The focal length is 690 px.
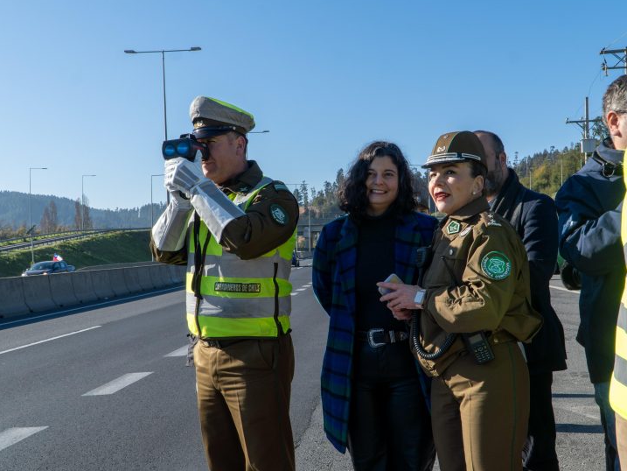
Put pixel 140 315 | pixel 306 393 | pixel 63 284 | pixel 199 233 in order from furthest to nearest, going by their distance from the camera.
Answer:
1. pixel 63 284
2. pixel 140 315
3. pixel 306 393
4. pixel 199 233

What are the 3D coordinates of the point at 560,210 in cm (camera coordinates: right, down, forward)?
(107, -11, 297)

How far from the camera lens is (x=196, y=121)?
3329 mm

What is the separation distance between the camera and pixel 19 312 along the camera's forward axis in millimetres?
16861

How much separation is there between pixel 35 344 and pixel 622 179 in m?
10.6

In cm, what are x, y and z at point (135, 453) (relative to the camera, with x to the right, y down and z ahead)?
(-132, 161, 512)

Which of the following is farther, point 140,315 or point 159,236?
point 140,315

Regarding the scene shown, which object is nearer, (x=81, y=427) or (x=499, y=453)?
(x=499, y=453)

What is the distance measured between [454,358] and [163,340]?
9.09m

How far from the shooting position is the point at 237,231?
290cm

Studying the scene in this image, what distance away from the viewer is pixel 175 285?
94.6ft

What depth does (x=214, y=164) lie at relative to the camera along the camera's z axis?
336cm

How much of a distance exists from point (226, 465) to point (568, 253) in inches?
69.4

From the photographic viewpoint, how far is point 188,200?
3263 millimetres

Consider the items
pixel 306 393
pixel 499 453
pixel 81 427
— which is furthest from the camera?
pixel 306 393

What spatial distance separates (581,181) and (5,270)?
181ft

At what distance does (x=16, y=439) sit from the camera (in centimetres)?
562

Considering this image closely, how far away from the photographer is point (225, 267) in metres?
3.11

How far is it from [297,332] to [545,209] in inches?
348

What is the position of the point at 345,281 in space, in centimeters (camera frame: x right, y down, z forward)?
(16, 22, 335)

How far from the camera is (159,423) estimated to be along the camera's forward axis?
19.7 feet

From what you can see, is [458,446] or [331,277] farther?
[331,277]

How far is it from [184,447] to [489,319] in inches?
133
